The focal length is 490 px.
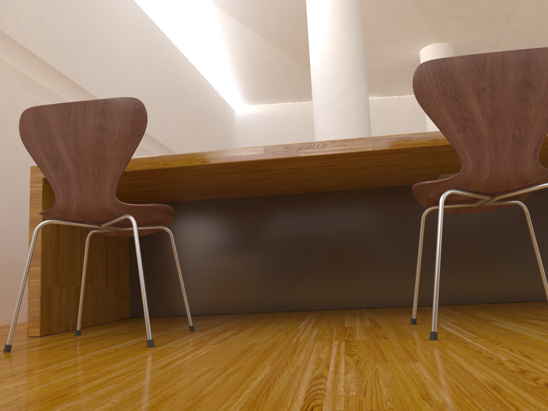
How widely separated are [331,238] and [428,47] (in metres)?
4.86

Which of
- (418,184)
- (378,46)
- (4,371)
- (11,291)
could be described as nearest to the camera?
(4,371)

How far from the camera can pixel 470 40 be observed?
6247mm

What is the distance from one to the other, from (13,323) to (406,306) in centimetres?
161

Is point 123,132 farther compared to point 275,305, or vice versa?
point 275,305

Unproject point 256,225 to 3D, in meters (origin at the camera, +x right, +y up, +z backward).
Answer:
(-0.08, -0.10, -2.39)

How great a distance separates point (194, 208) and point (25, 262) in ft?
3.11

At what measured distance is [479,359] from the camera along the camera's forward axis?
34.9 inches

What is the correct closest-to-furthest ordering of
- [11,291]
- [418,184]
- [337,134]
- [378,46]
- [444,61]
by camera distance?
[444,61] → [418,184] → [11,291] → [337,134] → [378,46]

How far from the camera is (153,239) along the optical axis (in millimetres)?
2450

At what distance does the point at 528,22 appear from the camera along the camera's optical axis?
5875 millimetres

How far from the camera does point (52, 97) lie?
3.30 meters

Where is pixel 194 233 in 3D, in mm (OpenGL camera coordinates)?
(-388, -139, -2422)

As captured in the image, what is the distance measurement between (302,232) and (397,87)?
5.91m

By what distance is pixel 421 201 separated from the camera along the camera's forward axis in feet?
4.94

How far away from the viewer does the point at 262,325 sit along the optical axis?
173 cm

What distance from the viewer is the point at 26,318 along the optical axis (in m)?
2.54

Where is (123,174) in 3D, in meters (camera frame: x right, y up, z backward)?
(-0.55, 0.11, -1.79)

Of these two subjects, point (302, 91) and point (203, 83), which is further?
point (302, 91)

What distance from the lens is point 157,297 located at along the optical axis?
94.8 inches

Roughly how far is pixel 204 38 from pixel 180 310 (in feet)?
14.4

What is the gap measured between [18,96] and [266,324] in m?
1.86
